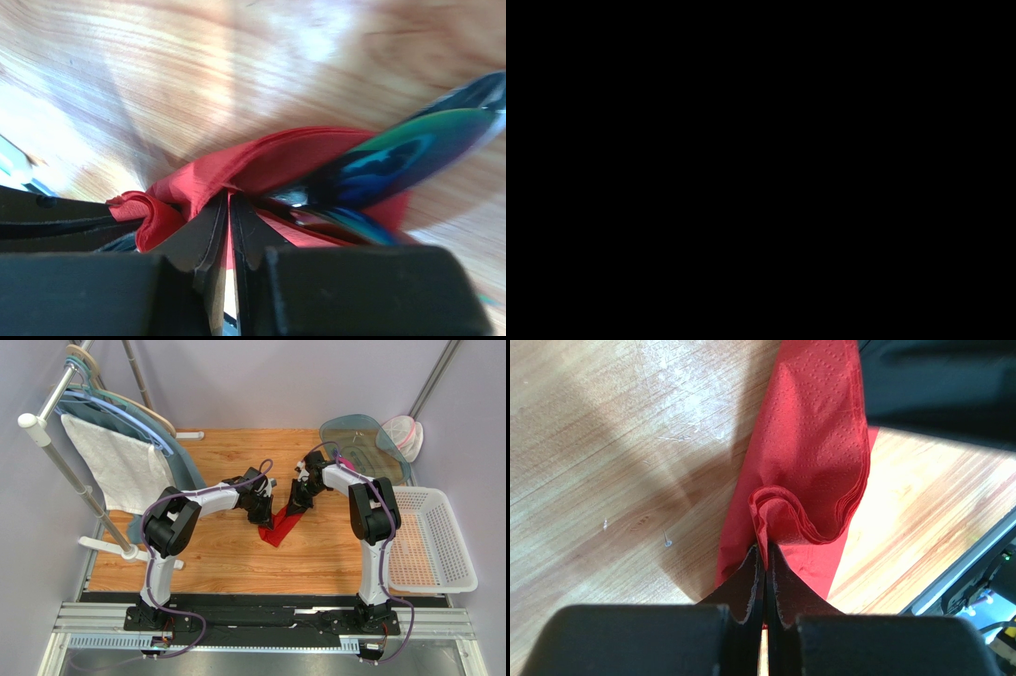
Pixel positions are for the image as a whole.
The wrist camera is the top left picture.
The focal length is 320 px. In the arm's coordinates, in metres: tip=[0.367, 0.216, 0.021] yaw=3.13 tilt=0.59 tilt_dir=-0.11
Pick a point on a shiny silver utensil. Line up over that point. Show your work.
Shiny silver utensil: at (431, 132)
Where the gripper would land: (238, 184)
Offset right in the image ≈ 0.059 m
Offset up in the image ≈ 0.068 m
Image right, in the arm's axes = (cos(yaw), sin(yaw)) = (cos(3.13), sin(3.13)) = (-1.000, 0.012)
Image up, in the arm's axes = (-sin(yaw), cos(yaw)) = (-0.012, -1.000)
Move = offset right · image right + offset up · image up = 0.059 · (-1.000, 0.012) + 0.068 · (-0.012, -1.000) = (-0.060, -0.067) m
New position = tip + move = (0.367, 0.216) + (-0.060, -0.067) = (0.307, 0.149) m
Distance to move = √((-0.060)² + (-0.067)²) = 0.090 m
Lined up before moving (within 0.02 m)? 0.090 ≥ 0.02, so no
